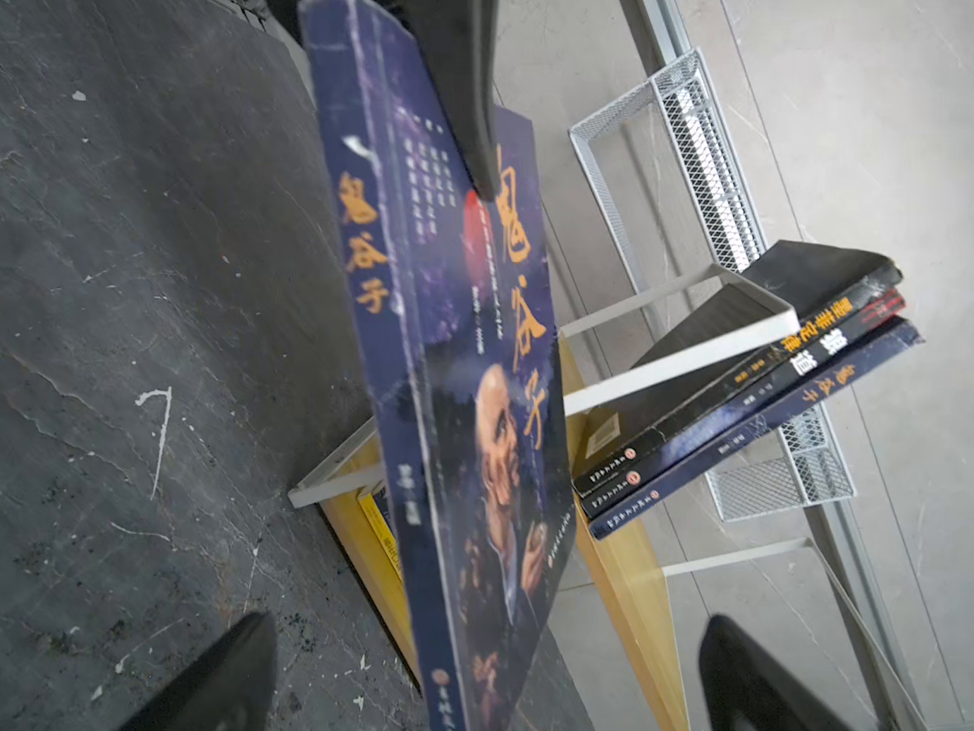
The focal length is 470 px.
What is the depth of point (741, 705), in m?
0.077
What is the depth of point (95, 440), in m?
0.263
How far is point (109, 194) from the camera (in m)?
0.322
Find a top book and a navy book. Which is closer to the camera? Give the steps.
Top book: at (827, 279), depth: about 27.2 cm
Navy book: at (447, 259), depth: about 13.5 cm
Depths: 13.5 < 27.2
Answer: navy book
